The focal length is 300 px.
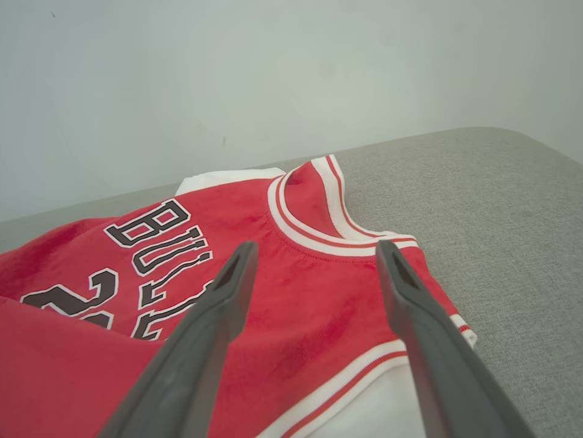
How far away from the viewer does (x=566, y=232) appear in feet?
0.630

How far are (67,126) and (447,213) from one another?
60.6cm

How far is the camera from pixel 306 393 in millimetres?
143

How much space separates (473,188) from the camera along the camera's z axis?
253mm

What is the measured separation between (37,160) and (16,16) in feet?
0.760

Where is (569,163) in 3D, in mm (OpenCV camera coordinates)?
(292, -59, 275)

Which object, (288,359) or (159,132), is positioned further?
(159,132)

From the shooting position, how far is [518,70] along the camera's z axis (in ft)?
1.486

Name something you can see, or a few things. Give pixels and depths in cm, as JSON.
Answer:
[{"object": "garment", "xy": [279, 286], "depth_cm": 19.7}]

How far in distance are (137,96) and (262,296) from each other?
45.7 cm

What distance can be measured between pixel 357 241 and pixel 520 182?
0.575ft

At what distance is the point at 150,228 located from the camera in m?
0.257

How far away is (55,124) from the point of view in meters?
0.531

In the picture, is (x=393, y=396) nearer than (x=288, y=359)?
Yes

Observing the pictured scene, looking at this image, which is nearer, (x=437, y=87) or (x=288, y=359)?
(x=288, y=359)

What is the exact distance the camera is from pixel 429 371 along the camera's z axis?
0.063 m

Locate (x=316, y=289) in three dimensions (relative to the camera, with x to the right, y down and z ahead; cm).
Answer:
(1.6, 4.4, 18.7)

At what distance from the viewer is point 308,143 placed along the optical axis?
538 millimetres
